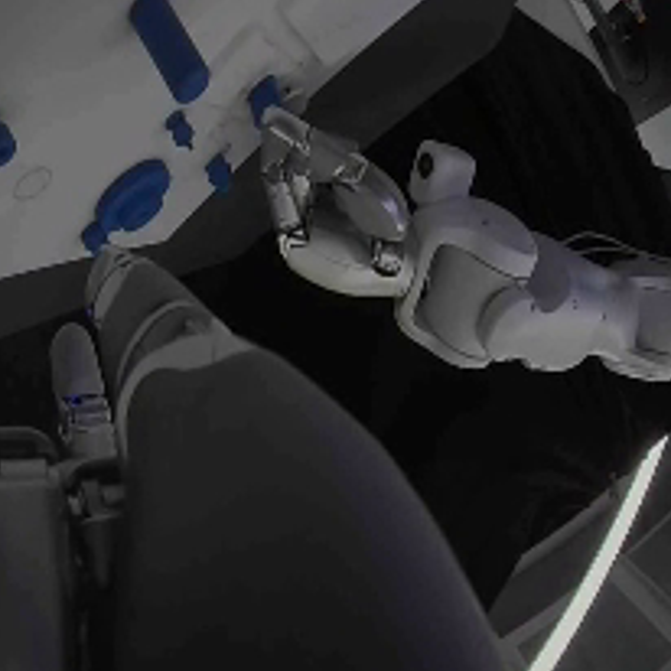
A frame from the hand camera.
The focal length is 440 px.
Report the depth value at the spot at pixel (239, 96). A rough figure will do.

about 0.29 meters

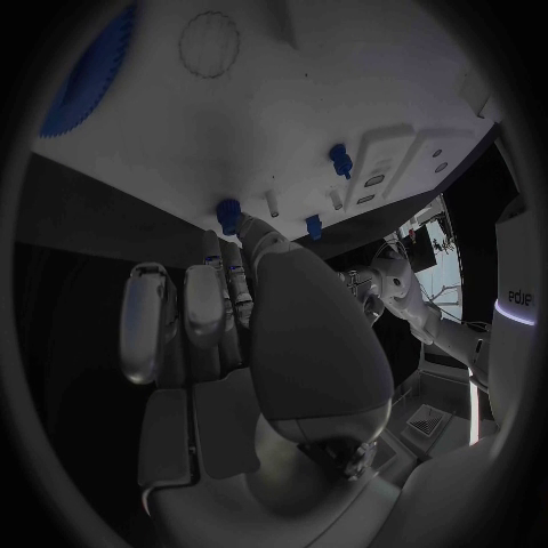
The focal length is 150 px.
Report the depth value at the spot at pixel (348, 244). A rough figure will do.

about 0.48 meters

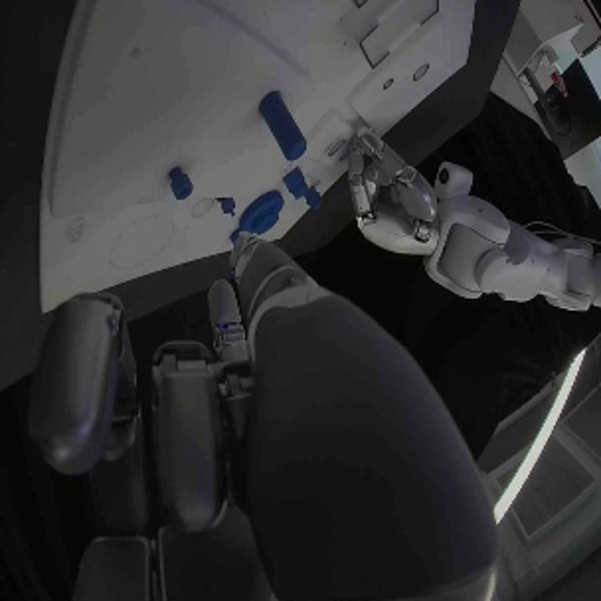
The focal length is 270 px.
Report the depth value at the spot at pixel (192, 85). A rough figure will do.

about 0.12 meters

